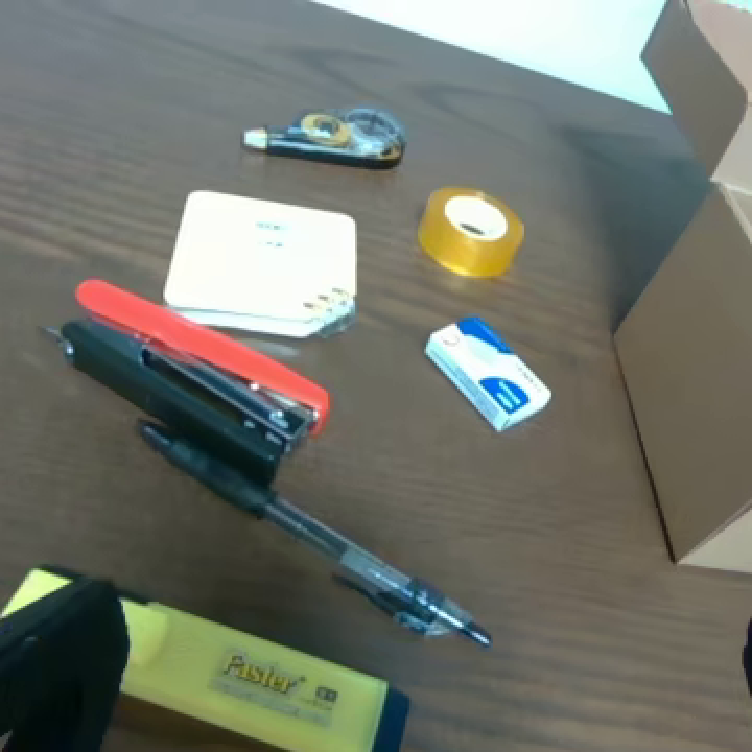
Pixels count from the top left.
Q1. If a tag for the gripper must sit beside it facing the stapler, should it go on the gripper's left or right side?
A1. left

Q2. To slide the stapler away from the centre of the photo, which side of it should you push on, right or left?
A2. right

